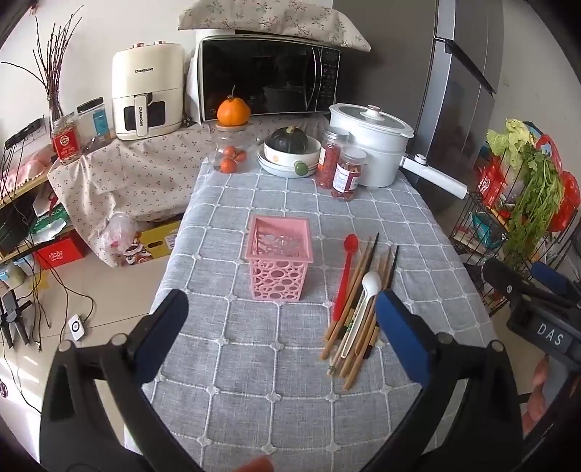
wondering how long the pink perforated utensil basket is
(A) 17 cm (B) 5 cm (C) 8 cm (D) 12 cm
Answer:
(D) 12 cm
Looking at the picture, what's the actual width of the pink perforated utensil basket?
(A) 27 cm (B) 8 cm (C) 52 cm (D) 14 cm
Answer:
(B) 8 cm
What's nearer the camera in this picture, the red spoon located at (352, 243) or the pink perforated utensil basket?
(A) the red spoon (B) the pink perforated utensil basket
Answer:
(B) the pink perforated utensil basket
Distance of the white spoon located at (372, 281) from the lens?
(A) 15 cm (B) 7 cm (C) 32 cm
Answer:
(C) 32 cm
